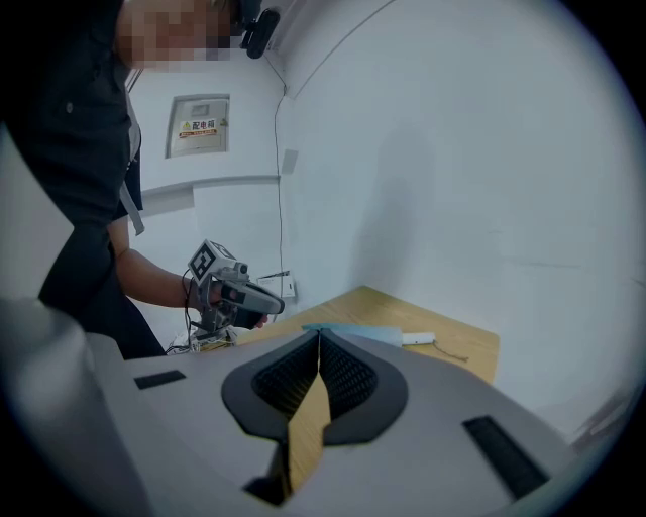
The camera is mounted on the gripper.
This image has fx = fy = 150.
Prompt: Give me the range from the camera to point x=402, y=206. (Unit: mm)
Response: 508 mm

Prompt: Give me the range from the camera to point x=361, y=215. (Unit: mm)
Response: 672 mm

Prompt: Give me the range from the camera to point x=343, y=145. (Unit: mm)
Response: 654 mm

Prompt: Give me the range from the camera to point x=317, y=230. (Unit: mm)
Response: 991 mm

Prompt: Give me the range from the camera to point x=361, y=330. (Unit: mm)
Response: 377 mm

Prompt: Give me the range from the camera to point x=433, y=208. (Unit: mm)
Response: 417 mm

